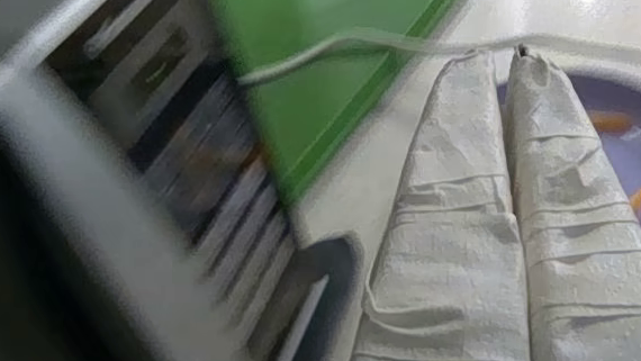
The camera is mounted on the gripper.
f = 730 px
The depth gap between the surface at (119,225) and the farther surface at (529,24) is 40.3 cm.
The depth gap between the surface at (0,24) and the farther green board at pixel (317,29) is 46.4 cm.
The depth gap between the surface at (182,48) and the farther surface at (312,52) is 37.0 cm.
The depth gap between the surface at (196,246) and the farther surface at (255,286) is 6.1 cm.
